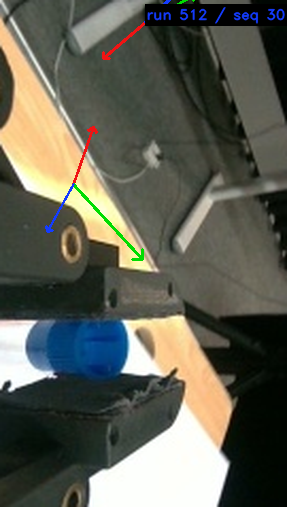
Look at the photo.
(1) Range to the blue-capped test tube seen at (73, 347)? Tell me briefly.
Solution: Around 0.09 meters.
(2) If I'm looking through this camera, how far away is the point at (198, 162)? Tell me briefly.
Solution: Maybe 1.93 meters.
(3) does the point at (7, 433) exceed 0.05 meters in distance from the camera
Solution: Yes
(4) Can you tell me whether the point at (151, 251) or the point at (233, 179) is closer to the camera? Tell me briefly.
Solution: The point at (151, 251), I think.
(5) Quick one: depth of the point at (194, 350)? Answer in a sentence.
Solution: The point at (194, 350) sits about 0.62 meters away.
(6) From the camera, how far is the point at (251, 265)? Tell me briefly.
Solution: About 2.28 meters.
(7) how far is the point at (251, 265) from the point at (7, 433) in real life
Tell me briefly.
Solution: Around 2.27 meters.
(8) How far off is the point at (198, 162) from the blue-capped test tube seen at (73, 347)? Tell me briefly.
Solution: Close to 1.90 meters.
